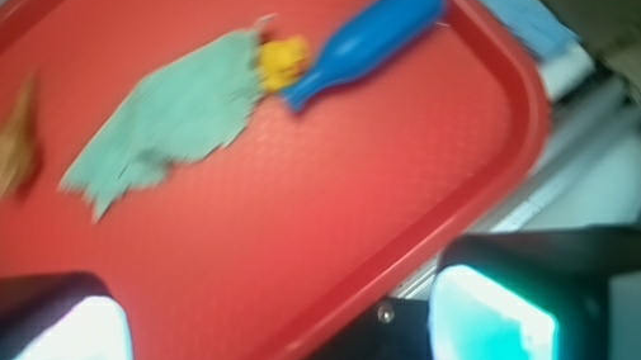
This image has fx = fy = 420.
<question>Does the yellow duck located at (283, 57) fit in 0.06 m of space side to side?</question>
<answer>Yep.</answer>
